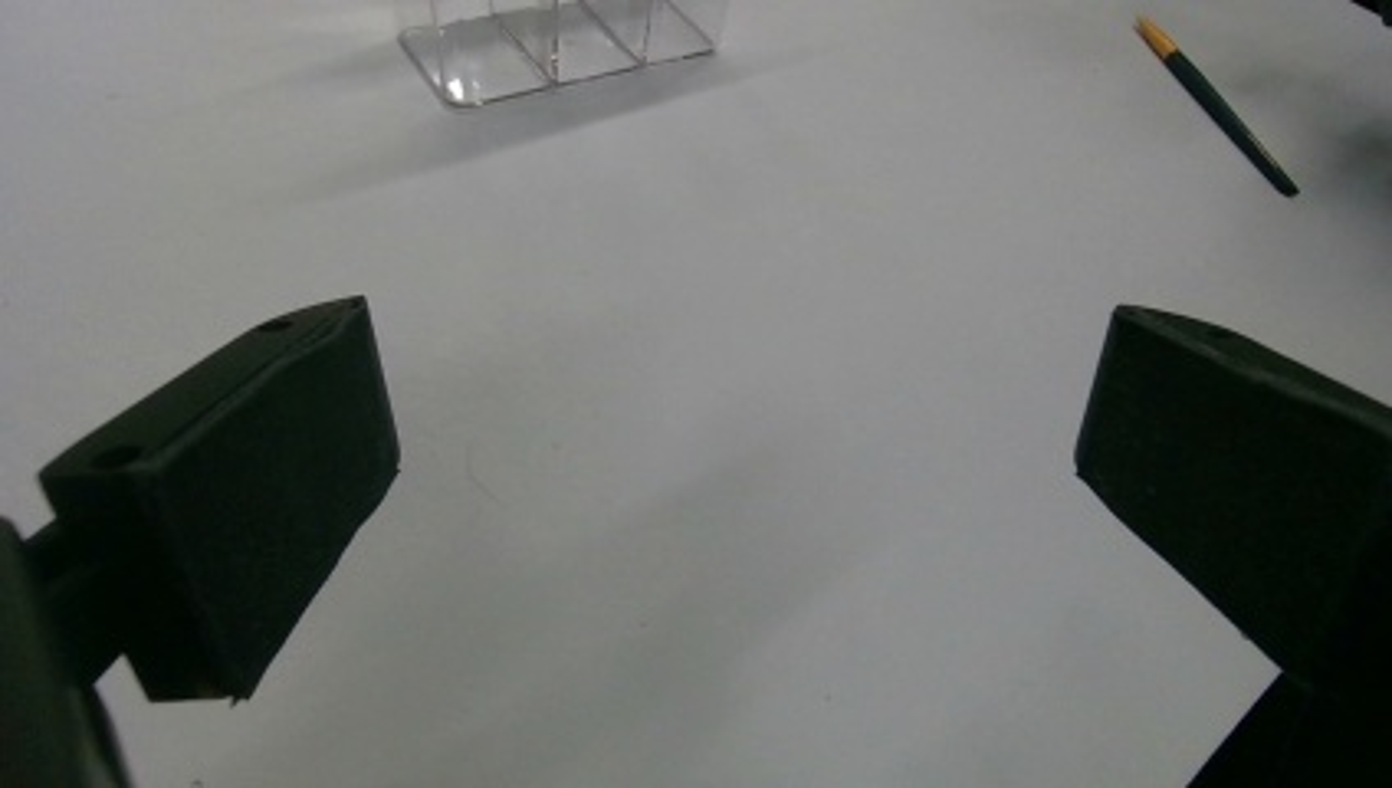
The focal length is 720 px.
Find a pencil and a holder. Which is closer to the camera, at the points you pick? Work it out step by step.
Pencil: pixel (1186, 73), depth ≈ 37.7 cm
Holder: pixel (494, 50), depth ≈ 25.7 cm
Depths: 25.7 < 37.7
Closer: holder
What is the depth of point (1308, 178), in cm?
34.0
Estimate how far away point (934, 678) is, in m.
0.173
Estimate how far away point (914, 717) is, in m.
0.167
